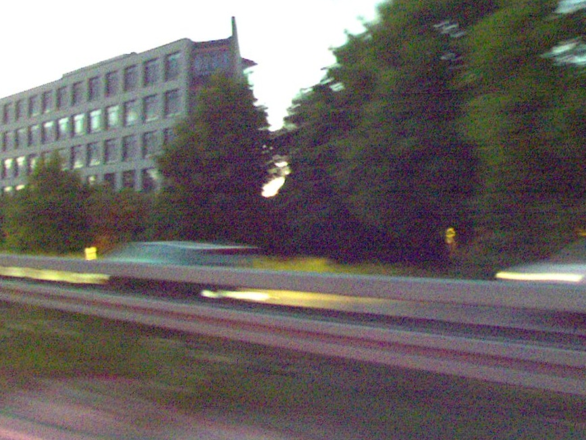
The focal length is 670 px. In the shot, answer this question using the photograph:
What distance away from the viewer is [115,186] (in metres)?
56.4

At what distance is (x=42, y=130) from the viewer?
3143 inches

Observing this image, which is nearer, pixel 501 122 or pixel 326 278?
pixel 326 278

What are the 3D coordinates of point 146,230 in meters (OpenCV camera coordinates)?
(-10.17, 0.71, 47.28)

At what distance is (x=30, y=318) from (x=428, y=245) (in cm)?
4455

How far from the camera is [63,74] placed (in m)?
76.2

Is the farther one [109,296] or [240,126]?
[240,126]

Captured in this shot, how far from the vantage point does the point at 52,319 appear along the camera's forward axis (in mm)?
9408

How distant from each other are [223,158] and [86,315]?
26572 mm

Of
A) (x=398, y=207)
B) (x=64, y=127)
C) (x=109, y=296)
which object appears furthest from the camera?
(x=64, y=127)

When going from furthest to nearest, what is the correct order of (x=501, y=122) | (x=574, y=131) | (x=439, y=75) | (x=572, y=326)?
(x=439, y=75) > (x=501, y=122) > (x=574, y=131) > (x=572, y=326)

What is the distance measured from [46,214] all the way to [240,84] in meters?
21.1

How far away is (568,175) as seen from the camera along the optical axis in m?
19.9

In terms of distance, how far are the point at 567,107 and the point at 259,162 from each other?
76.4 feet

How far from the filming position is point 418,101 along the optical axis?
24720 millimetres

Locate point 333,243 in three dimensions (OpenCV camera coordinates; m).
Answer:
(3.04, 1.72, 50.46)

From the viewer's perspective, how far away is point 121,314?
880 cm

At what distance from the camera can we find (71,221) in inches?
2091

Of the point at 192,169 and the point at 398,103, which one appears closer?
the point at 398,103

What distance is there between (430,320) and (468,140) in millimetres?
14080

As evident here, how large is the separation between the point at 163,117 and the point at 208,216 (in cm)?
2683

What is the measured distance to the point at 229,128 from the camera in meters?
40.9

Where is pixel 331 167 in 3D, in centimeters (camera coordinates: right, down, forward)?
(176, -234, 3104)
